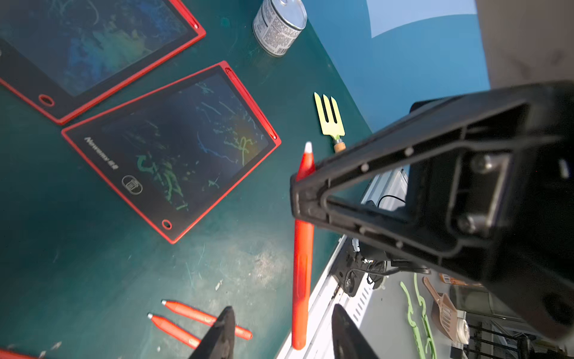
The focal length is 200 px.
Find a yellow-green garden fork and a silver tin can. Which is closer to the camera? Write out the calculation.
Yellow-green garden fork: at (330, 118), depth ~ 42.2 cm
Silver tin can: at (279, 25), depth ~ 31.1 cm
Depths: 31.1 < 42.2
Closer: silver tin can
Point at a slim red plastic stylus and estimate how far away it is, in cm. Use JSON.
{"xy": [301, 273], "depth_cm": 10.9}
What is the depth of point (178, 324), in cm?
21.5
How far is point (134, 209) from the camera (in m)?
0.210
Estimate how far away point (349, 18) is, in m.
0.428
